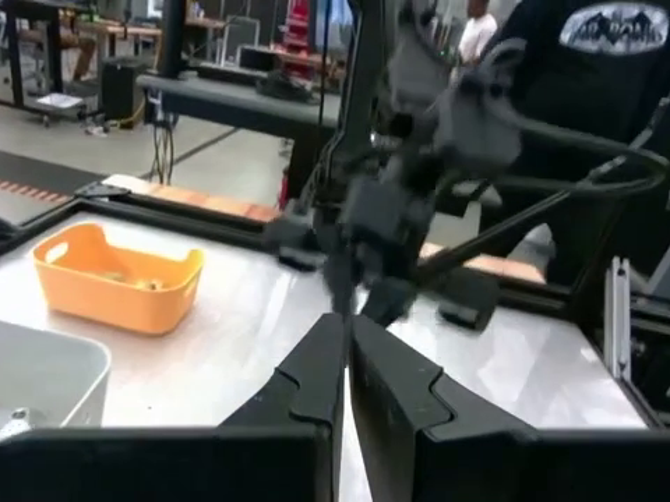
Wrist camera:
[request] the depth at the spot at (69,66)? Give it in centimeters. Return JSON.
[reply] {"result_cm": 438.3}
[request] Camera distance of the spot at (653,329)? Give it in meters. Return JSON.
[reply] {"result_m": 0.632}
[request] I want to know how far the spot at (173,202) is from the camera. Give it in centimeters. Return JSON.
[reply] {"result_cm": 68.6}
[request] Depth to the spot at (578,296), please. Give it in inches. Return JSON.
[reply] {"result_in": 24.5}
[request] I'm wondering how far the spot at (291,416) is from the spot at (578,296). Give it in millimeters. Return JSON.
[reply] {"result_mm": 653}
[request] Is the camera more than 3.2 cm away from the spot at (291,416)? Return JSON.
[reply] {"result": true}
